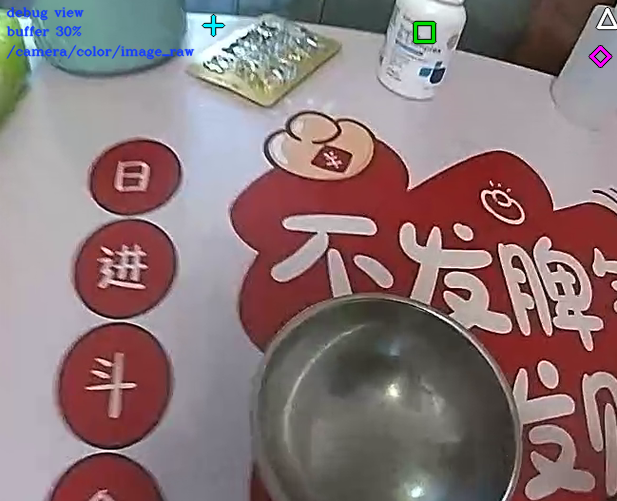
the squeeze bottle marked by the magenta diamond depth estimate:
43.4cm
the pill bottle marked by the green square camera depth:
39.2cm
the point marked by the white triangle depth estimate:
41.5cm
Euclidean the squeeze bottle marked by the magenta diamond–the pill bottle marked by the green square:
16.8cm
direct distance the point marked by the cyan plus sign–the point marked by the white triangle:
32.1cm
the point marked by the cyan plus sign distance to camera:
44.9cm
